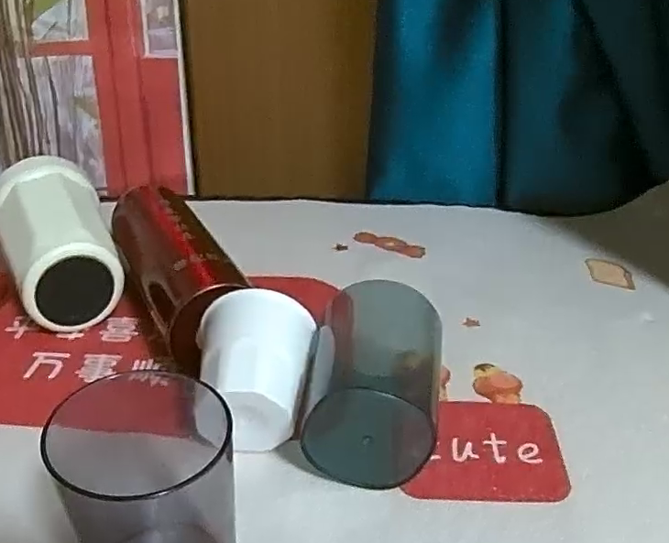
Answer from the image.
Question: When you look at this picture and think about how far things are from the camera, which would you say is nearer, the dark teal cup at (375, 383) or the red metal bottle at (178, 264)?
Answer: dark teal cup

Question: Find the depth of the surface at (30, 354). Report lengths in m.
Answer: 0.411

Question: Which has more distance from the camera: the surface at (513, 56) or the small white cup at (256, 364)?
Answer: surface at (513, 56)

Question: Depth of the patterned tablecloth at (622, 515) minus depth of the surface at (52, 450) in m?
Answer: 0.093

Question: Assess if the surface at (570, 120) is at a larger distance from the camera than the surface at (404, 334).
Answer: yes

